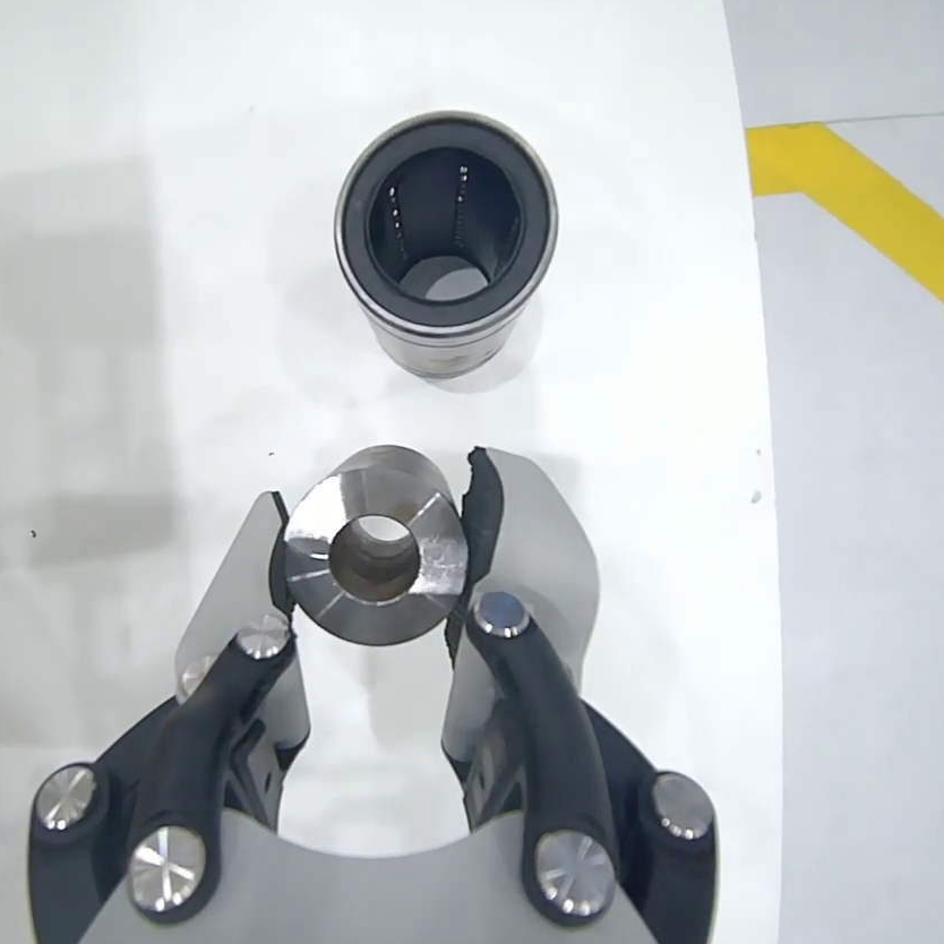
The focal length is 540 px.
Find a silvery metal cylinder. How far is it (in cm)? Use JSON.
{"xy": [445, 226], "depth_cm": 16.4}
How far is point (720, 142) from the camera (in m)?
0.175
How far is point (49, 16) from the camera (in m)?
0.196
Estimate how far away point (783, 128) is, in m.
0.703
